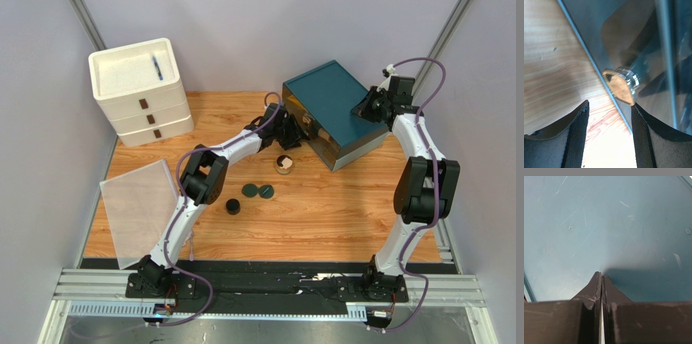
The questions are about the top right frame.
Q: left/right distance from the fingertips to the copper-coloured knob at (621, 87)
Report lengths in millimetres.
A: Roughly 9 millimetres to the right for the copper-coloured knob at (621, 87).
